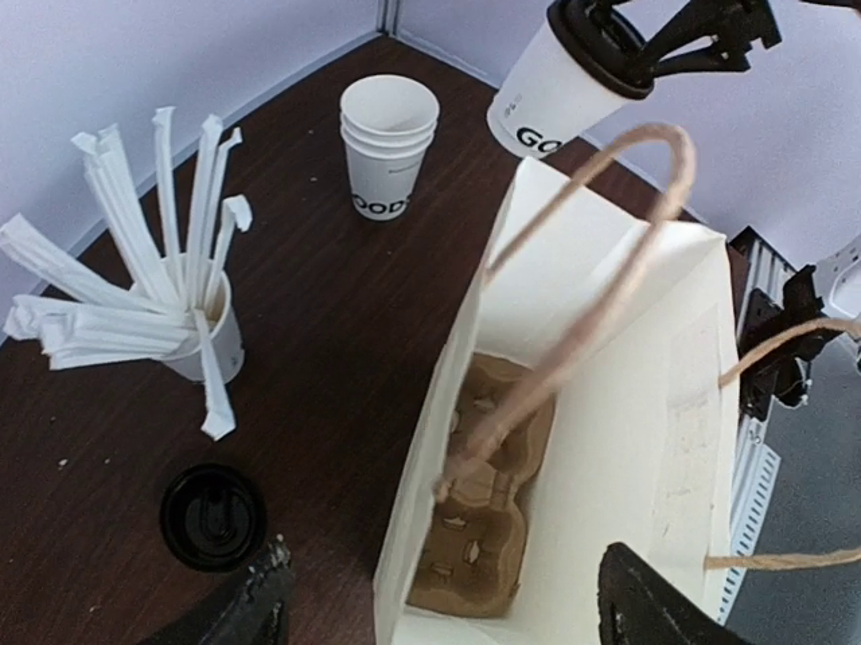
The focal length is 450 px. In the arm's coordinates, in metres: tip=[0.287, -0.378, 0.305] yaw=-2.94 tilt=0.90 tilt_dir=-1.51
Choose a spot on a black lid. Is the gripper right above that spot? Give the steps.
Black lid: pixel (213, 511)
Going straight down, the gripper lands at: (386, 550)
Error right in the image ≈ -0.147 m
Error up in the image ≈ 0.018 m
Image right, in the arm's axes = (cos(yaw), sin(yaw)) = (cos(-2.94), sin(-2.94)) = (-0.980, -0.200)
Image up, in the arm's axes = (-sin(yaw), cos(yaw)) = (0.200, -0.980)
Move = error right × image right + error up × image up = -0.147 × (-0.980, -0.200) + 0.018 × (0.200, -0.980) = (0.148, 0.012) m
Target = tip + move = (0.287, -0.378) + (0.148, 0.012) = (0.435, -0.366) m
Length of the move = √(0.148² + 0.012²) = 0.148 m
Lined up (within 0.02 m)? 0.148 ≥ 0.02, so no
